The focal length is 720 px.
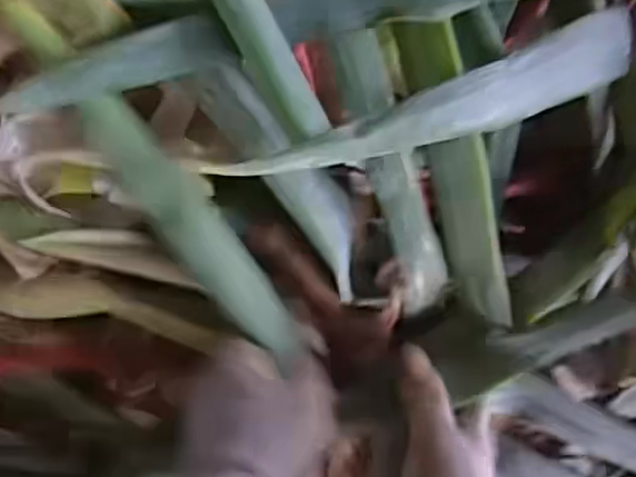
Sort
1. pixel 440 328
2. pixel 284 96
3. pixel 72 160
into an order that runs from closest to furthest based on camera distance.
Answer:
pixel 284 96 < pixel 72 160 < pixel 440 328

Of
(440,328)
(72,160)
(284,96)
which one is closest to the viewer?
(284,96)

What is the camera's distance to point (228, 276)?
38.2 centimetres

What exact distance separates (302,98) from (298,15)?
0.143 ft

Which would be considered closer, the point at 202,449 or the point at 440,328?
the point at 202,449

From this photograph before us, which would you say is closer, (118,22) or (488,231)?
(118,22)

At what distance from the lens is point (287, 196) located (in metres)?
0.373

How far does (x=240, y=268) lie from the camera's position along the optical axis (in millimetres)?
388

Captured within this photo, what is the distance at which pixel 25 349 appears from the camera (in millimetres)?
450

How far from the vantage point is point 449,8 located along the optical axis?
0.343m

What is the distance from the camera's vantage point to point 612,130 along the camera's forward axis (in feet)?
1.399

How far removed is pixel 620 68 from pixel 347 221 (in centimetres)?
17.5

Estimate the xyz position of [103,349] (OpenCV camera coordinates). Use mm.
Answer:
(-133, 69, 449)

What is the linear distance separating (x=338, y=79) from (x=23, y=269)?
198mm

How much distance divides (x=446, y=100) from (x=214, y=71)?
4.54 inches

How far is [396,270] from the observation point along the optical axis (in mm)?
399

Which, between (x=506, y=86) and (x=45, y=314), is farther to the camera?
(x=45, y=314)

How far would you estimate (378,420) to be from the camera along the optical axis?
1.423 feet

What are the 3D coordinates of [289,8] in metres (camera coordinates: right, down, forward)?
(-0.014, -0.113, 0.351)

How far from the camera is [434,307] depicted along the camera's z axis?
0.433 m

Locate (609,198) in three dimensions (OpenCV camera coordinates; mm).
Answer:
(171, -24, 425)

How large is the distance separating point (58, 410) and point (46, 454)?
0.033 meters

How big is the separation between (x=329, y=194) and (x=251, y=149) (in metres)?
0.051
